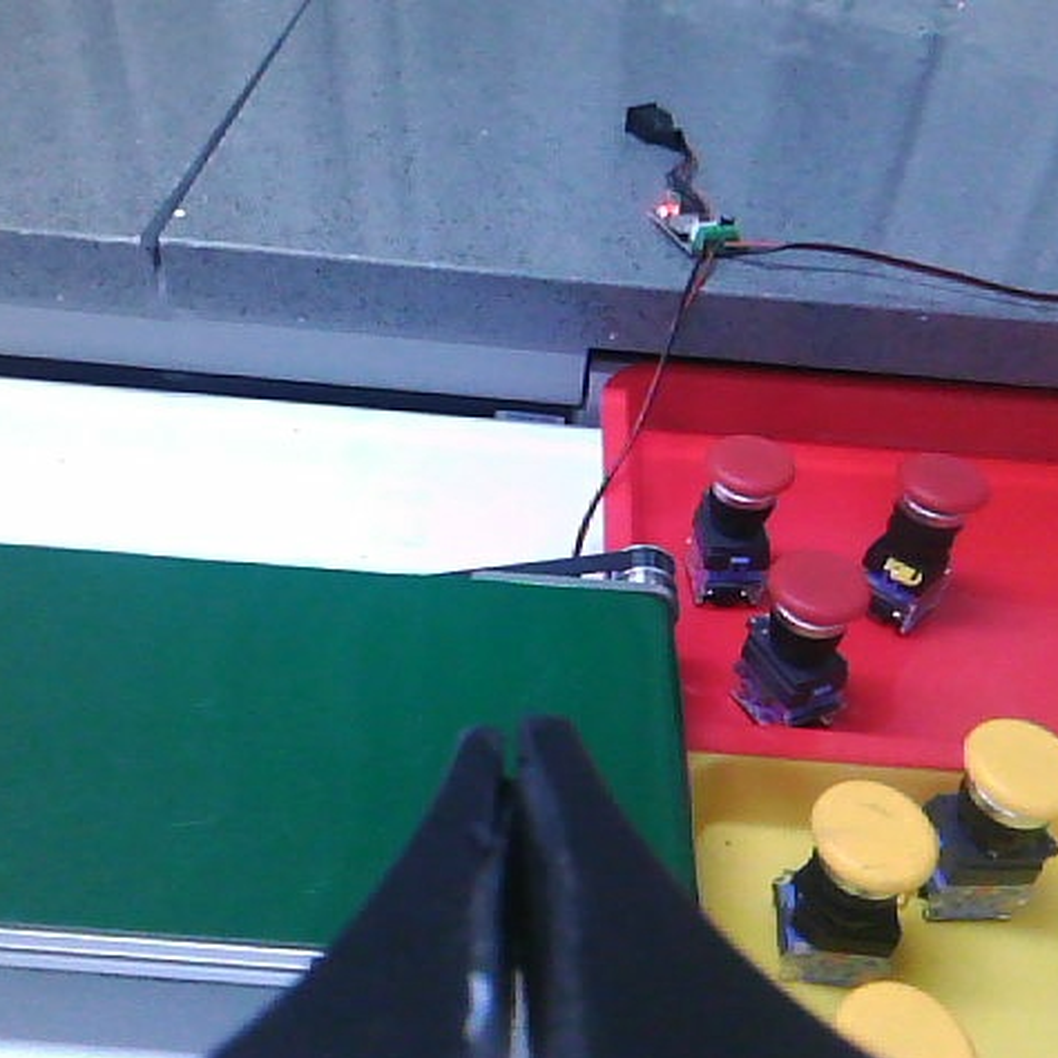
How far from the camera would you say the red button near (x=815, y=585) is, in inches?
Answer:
About 16.1 inches.
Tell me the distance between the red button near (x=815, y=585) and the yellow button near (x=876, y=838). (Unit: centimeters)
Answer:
About 10.4 centimeters.
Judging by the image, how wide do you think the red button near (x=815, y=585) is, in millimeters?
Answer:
About 35 millimeters.
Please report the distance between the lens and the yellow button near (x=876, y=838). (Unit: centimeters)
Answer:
About 33.3 centimeters.
